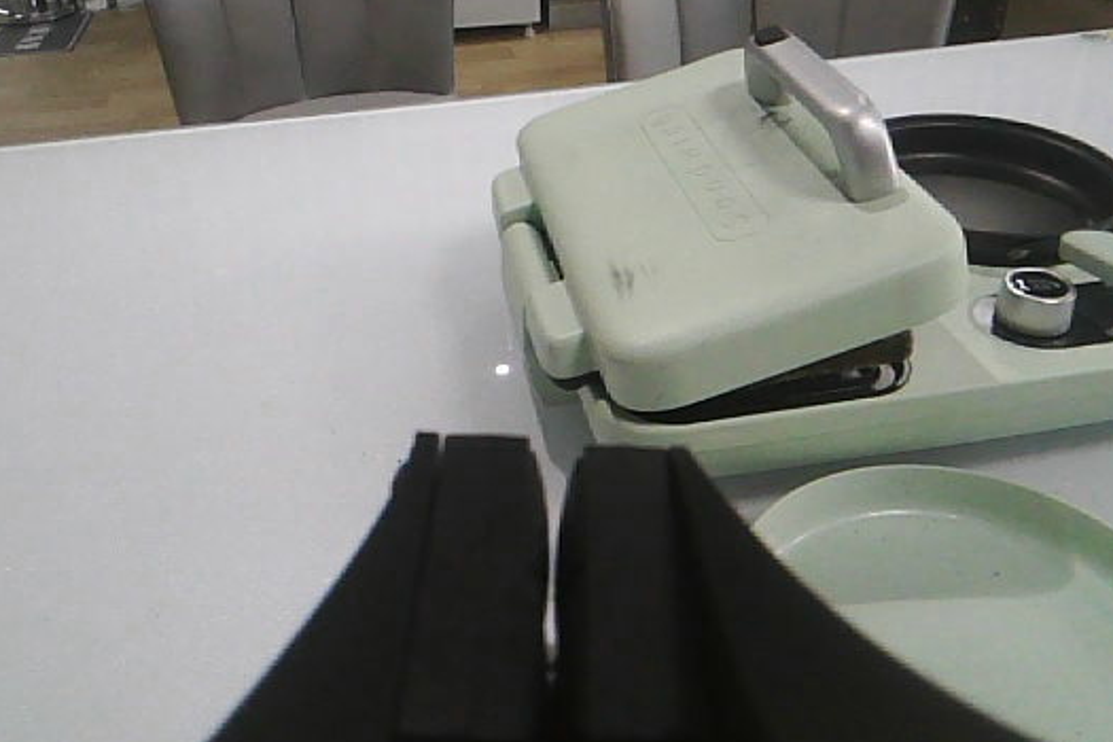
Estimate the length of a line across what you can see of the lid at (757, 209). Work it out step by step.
True size ≈ 18.7 cm
Edges: (515, 300), (892, 159)
Size in the image = √((892 − 515)² + (300 − 159)²) = 403 px
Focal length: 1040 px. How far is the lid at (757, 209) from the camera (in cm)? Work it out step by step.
Depth = focal length × true size / size in the image = 1040 × 18.7 / 403 = 48.3 cm
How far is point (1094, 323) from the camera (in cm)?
49.6
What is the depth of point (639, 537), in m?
0.10
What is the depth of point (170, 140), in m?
0.86
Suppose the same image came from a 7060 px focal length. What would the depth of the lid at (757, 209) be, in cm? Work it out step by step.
Depth = focal length × true size / size in the image = 7060 × 18.7 / 403 = 327.6 cm
